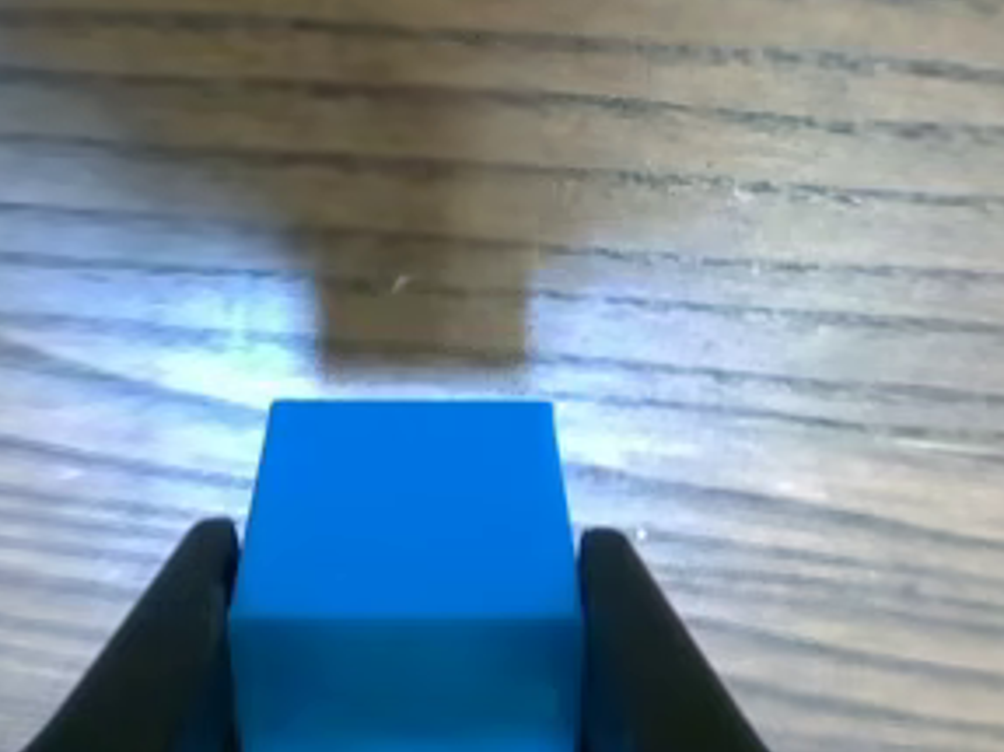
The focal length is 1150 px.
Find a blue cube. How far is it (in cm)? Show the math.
Position in the image: (407, 599)
Opposite edges: (232, 624), (578, 624)
Size in the image = 578 − 232 = 346 px
Real size ≈ 2.4 cm
Distance = focal length × real size / size in the image = 1150 × 2.4 / 346 = 8.0 cm
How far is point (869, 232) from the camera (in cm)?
12.5
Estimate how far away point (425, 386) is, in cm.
13.5
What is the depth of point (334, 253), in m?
0.126
